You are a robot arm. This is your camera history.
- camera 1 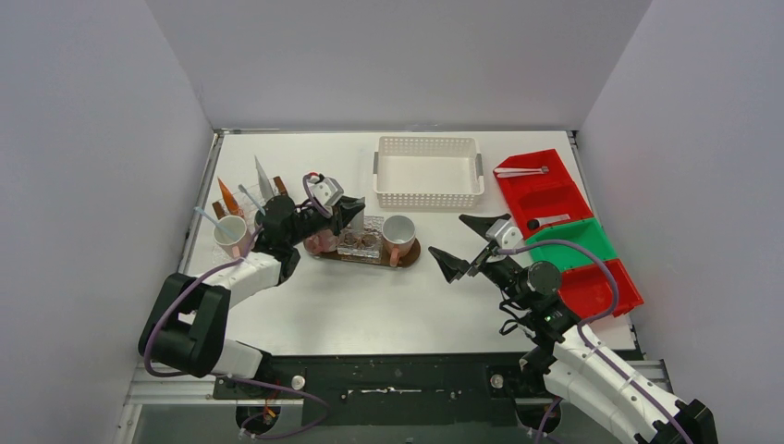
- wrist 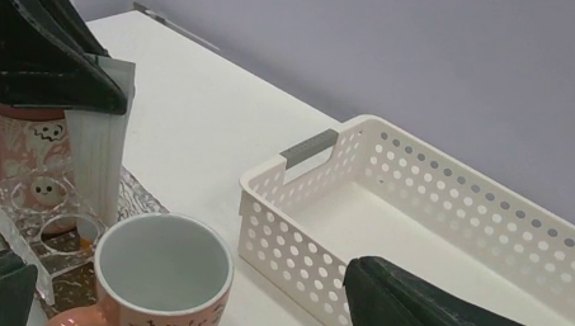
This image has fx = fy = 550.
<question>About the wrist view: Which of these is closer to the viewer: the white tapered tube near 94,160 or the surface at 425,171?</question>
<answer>The white tapered tube near 94,160, by the look of it.</answer>
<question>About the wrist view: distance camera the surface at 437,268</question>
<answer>Depth: 55.0cm.</answer>
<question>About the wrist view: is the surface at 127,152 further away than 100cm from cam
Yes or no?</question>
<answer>No.</answer>
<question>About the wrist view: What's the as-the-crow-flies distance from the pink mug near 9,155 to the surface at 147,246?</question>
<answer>Estimated: 13.7cm.</answer>
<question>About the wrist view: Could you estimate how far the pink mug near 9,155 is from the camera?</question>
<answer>The depth is 38.0cm.</answer>
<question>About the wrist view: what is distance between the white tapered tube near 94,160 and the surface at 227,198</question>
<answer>Around 22.2cm.</answer>
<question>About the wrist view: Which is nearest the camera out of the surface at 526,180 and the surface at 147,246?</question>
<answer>That's the surface at 147,246.</answer>
